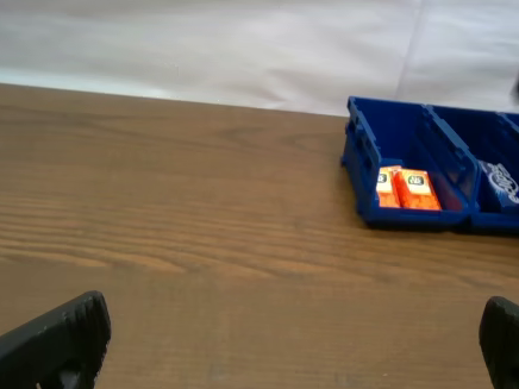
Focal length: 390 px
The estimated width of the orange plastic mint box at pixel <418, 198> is 3.9 cm.
